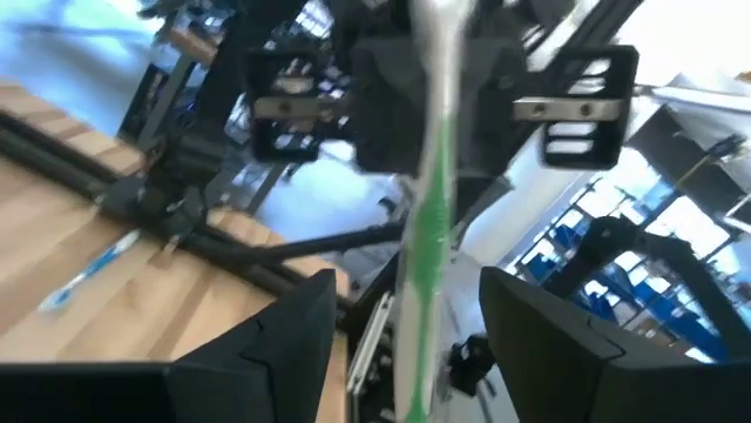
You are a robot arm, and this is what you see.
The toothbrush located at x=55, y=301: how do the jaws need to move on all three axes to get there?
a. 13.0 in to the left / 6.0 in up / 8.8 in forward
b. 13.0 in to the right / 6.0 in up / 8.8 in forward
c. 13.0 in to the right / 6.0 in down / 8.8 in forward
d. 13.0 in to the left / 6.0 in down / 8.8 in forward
d
